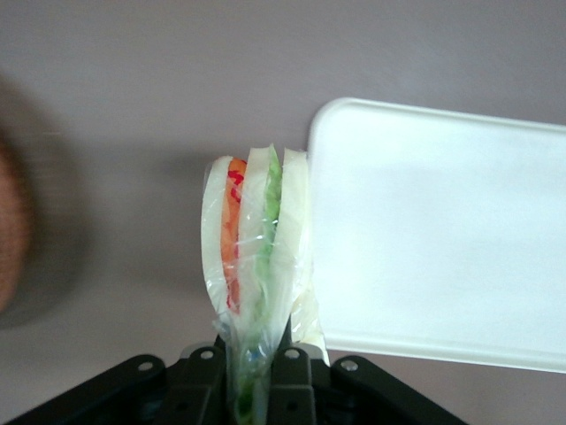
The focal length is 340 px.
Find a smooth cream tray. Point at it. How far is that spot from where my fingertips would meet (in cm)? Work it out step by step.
Where the fingertips would meet: at (259, 327), depth ≈ 16.3 cm
Smooth cream tray: at (442, 230), depth ≈ 35.8 cm
Forward = object depth − fingertip depth = 35.8 − 16.3 = 19.5 cm
Right of the fingertips ≈ 17.7 cm
Down from the fingertips ≈ -3.8 cm
Straight-line distance = √(forward² + right² + down²) = √(19.5² + 17.7² + (-3.8)²) = 26.6 cm
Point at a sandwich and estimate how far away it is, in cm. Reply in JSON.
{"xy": [256, 239], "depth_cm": 13.6}
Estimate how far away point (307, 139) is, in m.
0.33
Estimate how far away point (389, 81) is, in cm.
31.8
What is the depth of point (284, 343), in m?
0.13
